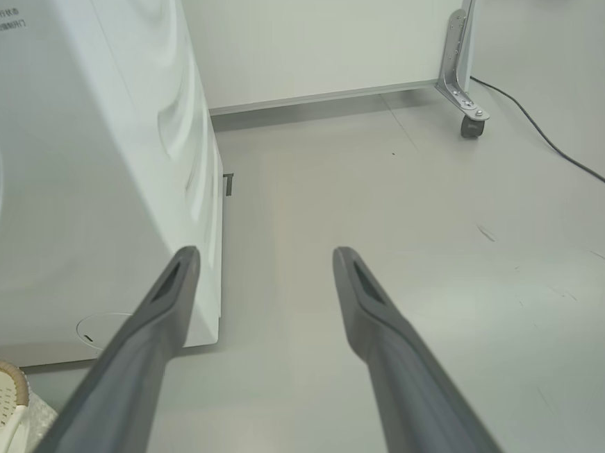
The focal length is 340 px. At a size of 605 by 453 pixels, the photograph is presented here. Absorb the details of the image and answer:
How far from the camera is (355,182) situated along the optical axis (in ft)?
2.425

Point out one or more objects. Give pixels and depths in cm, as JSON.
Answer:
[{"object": "washing machine", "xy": [86, 150], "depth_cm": 22.7}, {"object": "caster wheel", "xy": [471, 125], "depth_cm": 80.9}]

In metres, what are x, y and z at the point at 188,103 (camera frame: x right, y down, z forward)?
(-0.175, -0.190, 0.512)

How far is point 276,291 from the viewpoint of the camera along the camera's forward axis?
1.761 ft

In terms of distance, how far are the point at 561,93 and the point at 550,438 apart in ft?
2.962

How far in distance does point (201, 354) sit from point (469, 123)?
738 millimetres

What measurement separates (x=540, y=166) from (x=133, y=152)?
779 millimetres

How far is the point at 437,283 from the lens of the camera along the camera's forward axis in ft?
1.770

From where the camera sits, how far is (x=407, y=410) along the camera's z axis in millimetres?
64

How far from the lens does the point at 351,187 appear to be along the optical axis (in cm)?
72.6

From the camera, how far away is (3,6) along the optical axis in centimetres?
16.6

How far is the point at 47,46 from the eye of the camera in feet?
0.599

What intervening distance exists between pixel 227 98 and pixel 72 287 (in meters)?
0.638

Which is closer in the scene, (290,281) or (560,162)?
(290,281)

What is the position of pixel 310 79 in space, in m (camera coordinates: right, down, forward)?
(0.015, -0.348, 0.837)

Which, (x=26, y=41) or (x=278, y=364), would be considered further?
(x=278, y=364)

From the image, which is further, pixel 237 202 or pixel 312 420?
pixel 237 202

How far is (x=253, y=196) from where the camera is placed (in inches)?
28.43
